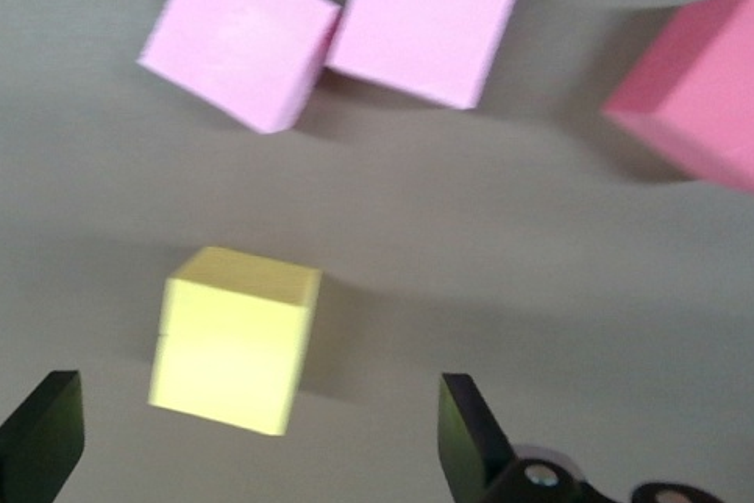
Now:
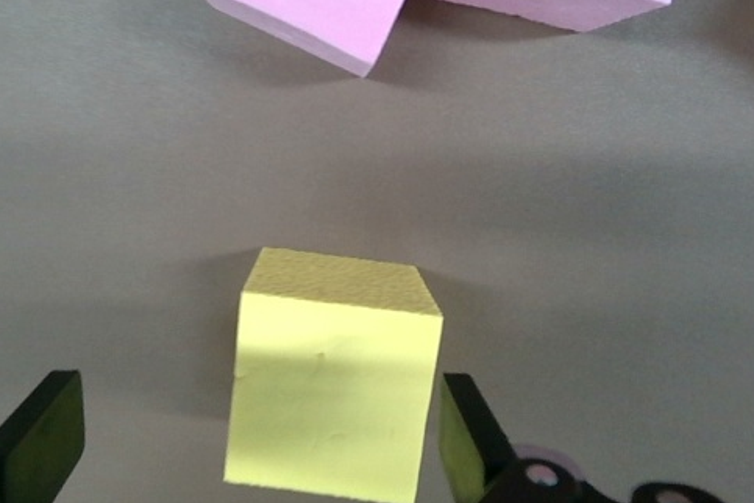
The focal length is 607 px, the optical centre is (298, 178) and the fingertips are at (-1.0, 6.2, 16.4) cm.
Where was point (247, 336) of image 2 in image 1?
[171, 308]
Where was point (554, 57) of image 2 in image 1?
[431, 124]
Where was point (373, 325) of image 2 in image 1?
[258, 309]
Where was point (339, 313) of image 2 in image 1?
[234, 299]
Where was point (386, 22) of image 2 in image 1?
[277, 105]
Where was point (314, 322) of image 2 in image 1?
[217, 303]
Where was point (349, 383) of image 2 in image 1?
[242, 346]
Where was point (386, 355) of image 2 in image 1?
[266, 330]
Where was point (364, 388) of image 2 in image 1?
[252, 351]
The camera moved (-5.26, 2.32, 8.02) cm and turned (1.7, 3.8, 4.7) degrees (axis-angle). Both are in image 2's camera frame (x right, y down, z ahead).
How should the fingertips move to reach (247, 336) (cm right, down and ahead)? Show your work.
In image 1: (171, 308)
Lens distortion: small
Corrected for the turn = (171, 308) rotated by (-1.7, -3.8, -4.7) degrees = (139, 341)
Parallax in x = 139 - 247 = -108 px
Pixels from centre = 139 - 298 = -159 px
Depth = (focal length * move right - pixels from centre * move ahead) / parallax = (607 * (-5.26) - (-159) * 8.02) / (-108) = (-3192.82 - (-1275.18)) / (-108) = -1917.64 / (-108) = 17.8 cm
Right of the camera = (x - centre x) * depth / focal length = (247 - 298) * 17.8 / 607 = -1.5 cm
Down from the camera = (y - centre y) * depth / focal length = (336 - 178) * 17.8 / 607 = 4.6 cm
From the fingertips = (right, down, depth) - fingertips = (-1.5, 4.6, 17.8) - (-1.0, 6.2, 16.4) = (-0.5, -1.6, 1.4) cm
Between the fingers? maybe
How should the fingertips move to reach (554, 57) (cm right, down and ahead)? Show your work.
In image 1: (431, 124)
Lens distortion: small
Corrected for the turn = (431, 124) rotated by (-1.7, -3.8, -4.7) degrees = (385, 134)
Parallax in x = 385 - 554 = -169 px
Pixels from centre = 385 - 298 = 87 px
Depth = (focal length * move right - pixels from centre * move ahead) / parallax = (607 * (-5.26) - 87 * 8.02) / (-169) = (-3192.82 - 697.74) / (-169) = -3890.56 / (-169) = 23.0 cm
Right of the camera = (x - centre x) * depth / focal length = (554 - 298) * 23.0 / 607 = 9.7 cm
Down from the camera = (y - centre y) * depth / focal length = (57 - 178) * 23.0 / 607 = -4.6 cm
From the fingertips = (right, down, depth) - fingertips = (9.7, -4.6, 23.0) - (-1.0, 6.2, 16.4) = (10.7, -10.8, 6.6) cm
Between the fingers? no
